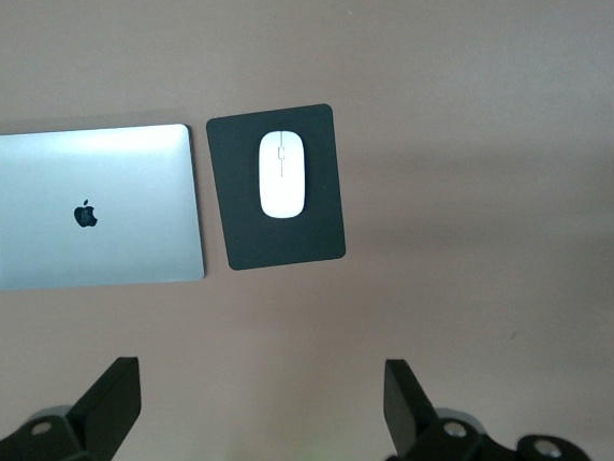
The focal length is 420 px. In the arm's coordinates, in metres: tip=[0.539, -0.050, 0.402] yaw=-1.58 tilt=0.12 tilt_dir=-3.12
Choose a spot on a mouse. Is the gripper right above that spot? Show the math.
Mouse: at (280, 150)
Where the gripper would land: (278, 209)
Error right in the picture ≈ 0.004 m
Error up in the picture ≈ 0.076 m
Picture right, in the arm's axes = (cos(yaw), sin(yaw)) = (cos(-1.58), sin(-1.58)) = (-0.009, -1.000)
Picture up, in the arm's axes = (-sin(yaw), cos(yaw)) = (1.000, -0.009)
Move = error right * picture right + error up * picture up = 0.004 * (-0.009, -1.000) + 0.076 * (1.000, -0.009) = (0.076, -0.005) m
Goal = tip + move = (0.539, -0.050) + (0.076, -0.005) = (0.615, -0.055) m
Distance to move = sqrt(0.076^2 + (-0.005)^2) = 0.076 m
Lined up (within 0.02 m)? 0.076 >= 0.02, so no
